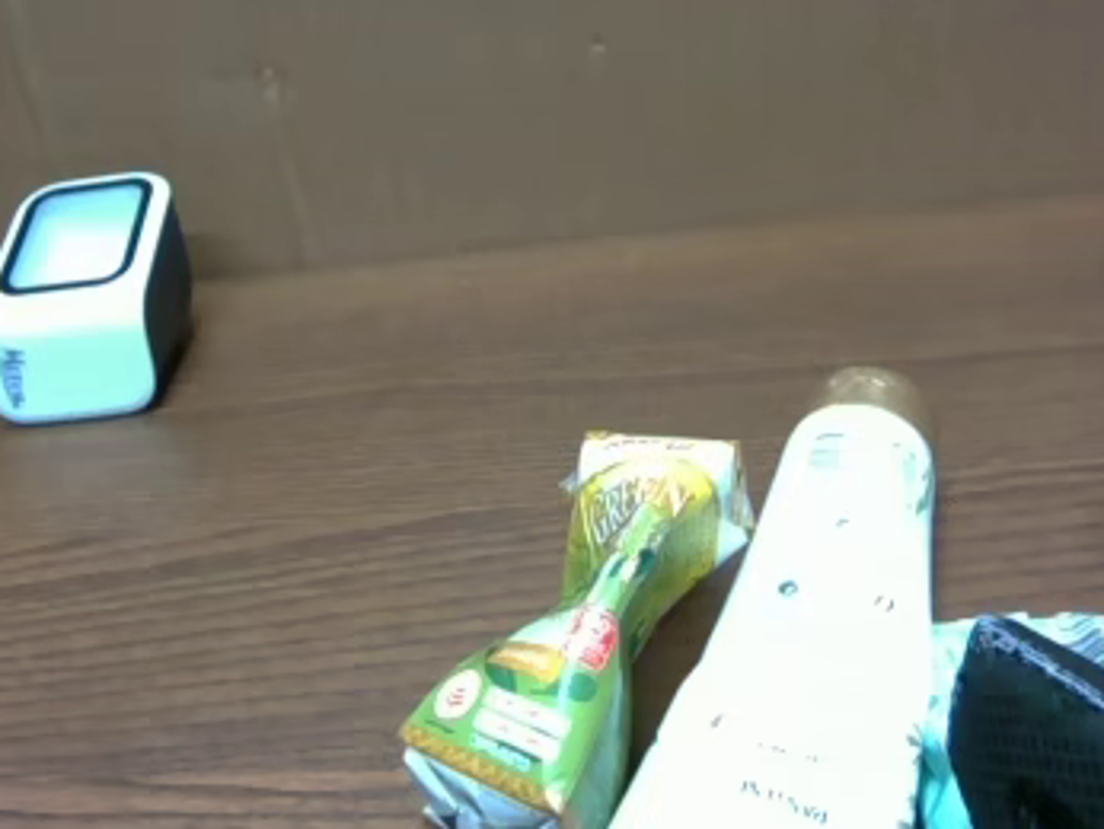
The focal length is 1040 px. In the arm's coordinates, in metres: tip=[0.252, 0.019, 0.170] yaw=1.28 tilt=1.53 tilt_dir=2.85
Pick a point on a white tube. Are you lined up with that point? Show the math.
White tube: pixel (770, 789)
Where the gripper would land if lowered straight down: below the picture
Offset right in the picture: about 0.056 m
Offset up in the picture: about 0.101 m
Picture right, in the arm's axes = (cos(yaw), sin(yaw)) = (cos(1.28), sin(1.28)) = (0.287, 0.958)
Picture up, in the arm's axes = (-sin(yaw), cos(yaw)) = (-0.958, 0.287)
Move = offset right * picture right + offset up * picture up = 0.056 * (0.287, 0.958) + 0.101 * (-0.958, 0.287) = (-0.081, 0.083) m
Goal = tip + move = (0.252, 0.019) + (-0.081, 0.083) = (0.171, 0.102) m
Distance to move = sqrt((-0.081)^2 + 0.083^2) = 0.116 m
Lined up (within 0.02 m)? 0.116 >= 0.02, so no
